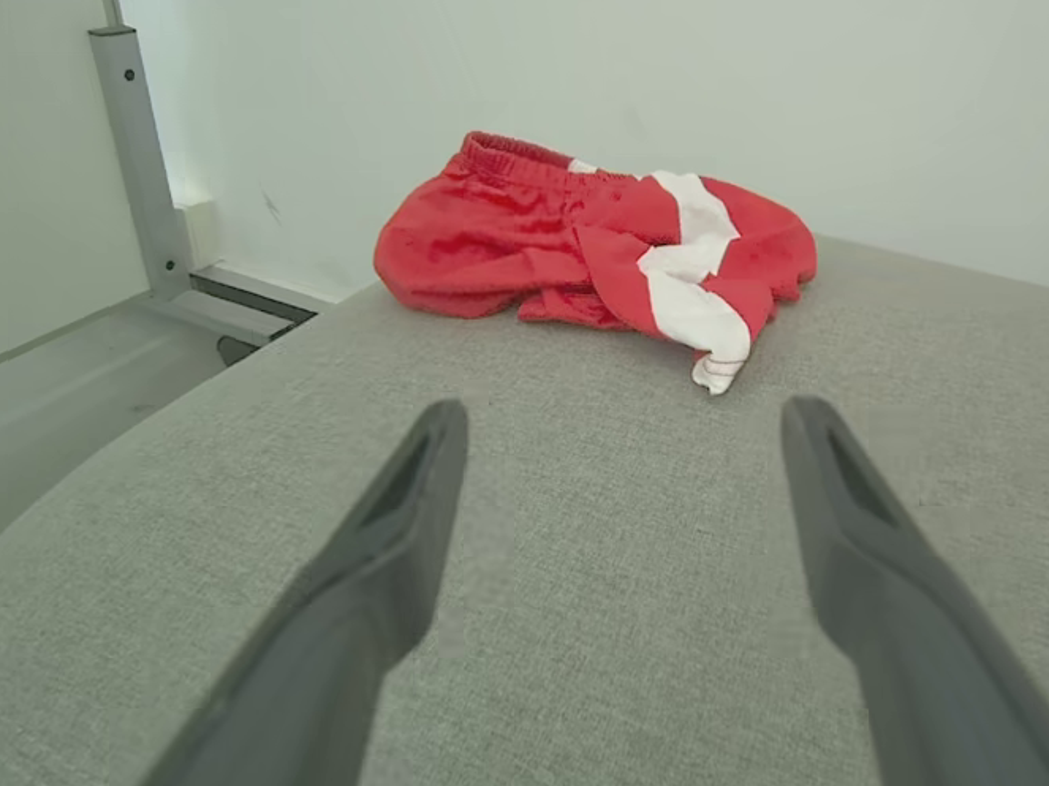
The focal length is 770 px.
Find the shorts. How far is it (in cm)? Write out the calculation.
Pixel: (584, 250)
Endpoints: (406, 200), (779, 304)
Span in the image = √((779 − 406)² + (304 − 200)²) = 387 px
True span ≈ 20.9 cm
Depth = focal length × true span ÷ span in the image = 770 × 20.9 ÷ 387 = 41.6 cm
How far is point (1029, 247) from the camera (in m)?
0.66
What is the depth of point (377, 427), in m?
0.32
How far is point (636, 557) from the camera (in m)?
0.26
